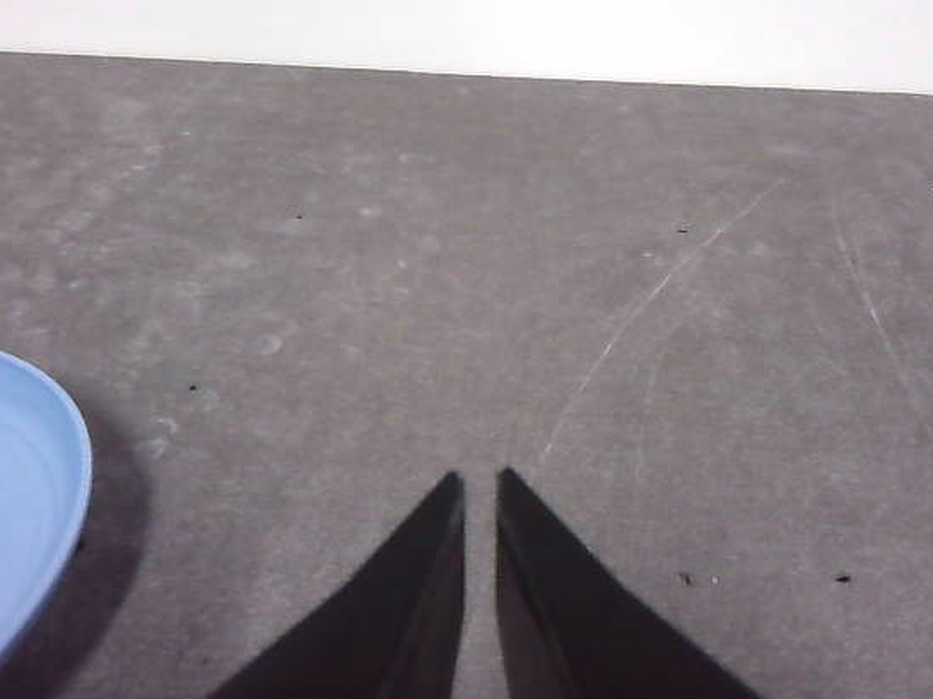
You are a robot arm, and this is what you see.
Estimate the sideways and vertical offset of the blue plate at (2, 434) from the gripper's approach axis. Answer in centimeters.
16.8 cm left, 6.7 cm down.
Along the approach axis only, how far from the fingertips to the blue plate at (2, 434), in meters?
0.136 m.
